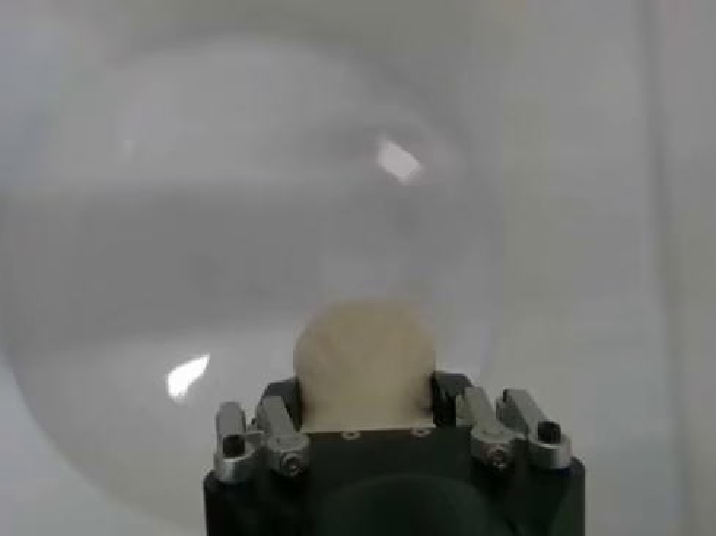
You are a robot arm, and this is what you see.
**Estimate the camera's range to the point at (376, 364). Answer in a sentence.**
The point at (376, 364) has a depth from the camera of 21.8 centimeters.

**Estimate the camera's range to the point at (175, 47). Answer in a sentence.**
The point at (175, 47) has a depth from the camera of 31.1 centimeters.

**Estimate the camera's range to the point at (452, 162). Answer in a sentence.**
The point at (452, 162) has a depth from the camera of 36.1 centimeters.

